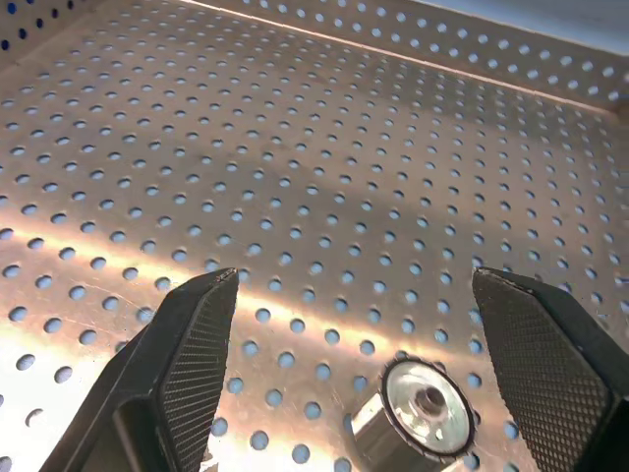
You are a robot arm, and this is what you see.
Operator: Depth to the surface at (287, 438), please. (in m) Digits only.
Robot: 0.176
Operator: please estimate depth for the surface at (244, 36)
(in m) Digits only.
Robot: 0.357
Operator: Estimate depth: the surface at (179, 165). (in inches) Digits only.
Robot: 10.1
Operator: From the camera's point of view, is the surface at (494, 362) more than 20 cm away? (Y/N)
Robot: N
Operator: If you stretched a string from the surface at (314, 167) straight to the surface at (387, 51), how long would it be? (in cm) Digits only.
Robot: 18.1
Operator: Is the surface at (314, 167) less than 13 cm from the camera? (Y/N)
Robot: N
